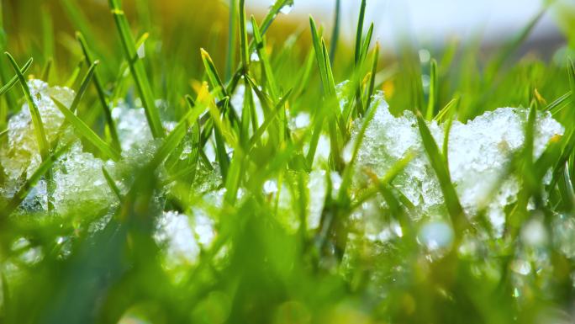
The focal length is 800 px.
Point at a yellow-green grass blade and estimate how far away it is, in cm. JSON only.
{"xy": [87, 131], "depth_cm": 25.2}
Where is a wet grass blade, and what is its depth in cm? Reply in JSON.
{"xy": [442, 177], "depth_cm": 22.8}
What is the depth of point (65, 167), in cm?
25.9
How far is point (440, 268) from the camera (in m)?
0.207
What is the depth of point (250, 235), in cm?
20.5
